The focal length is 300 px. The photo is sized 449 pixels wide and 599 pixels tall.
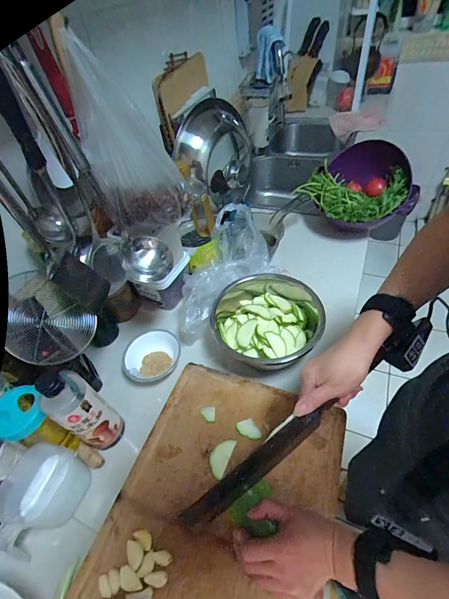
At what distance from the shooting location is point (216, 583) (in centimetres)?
38.9

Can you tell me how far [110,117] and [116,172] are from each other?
0.077 meters

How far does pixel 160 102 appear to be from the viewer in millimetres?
808

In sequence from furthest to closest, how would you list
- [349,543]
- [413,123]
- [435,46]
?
[413,123] > [435,46] > [349,543]

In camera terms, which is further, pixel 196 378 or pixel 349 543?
pixel 196 378

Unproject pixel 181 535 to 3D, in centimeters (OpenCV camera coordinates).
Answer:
(-6.0, 33.0, 42.3)

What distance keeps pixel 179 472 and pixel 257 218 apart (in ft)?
2.058

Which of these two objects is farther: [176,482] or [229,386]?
[229,386]

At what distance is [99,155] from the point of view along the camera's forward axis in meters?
0.479

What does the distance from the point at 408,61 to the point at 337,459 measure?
1.631 metres

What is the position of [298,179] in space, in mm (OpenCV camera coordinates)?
(321, -521, 1315)

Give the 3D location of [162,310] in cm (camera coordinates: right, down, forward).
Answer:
(-15.4, 2.8, 74.6)

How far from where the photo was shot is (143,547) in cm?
41.6

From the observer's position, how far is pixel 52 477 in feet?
1.475

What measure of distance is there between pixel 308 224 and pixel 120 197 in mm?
549

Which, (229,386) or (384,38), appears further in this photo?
(384,38)

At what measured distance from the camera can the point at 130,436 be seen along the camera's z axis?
0.628 m

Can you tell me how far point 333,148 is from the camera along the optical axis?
4.288 ft

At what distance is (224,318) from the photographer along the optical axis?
2.230ft

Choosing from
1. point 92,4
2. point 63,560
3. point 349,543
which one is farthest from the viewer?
point 92,4

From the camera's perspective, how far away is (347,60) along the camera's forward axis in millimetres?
1345

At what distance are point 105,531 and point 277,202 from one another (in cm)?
127.3

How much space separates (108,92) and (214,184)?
0.421 m
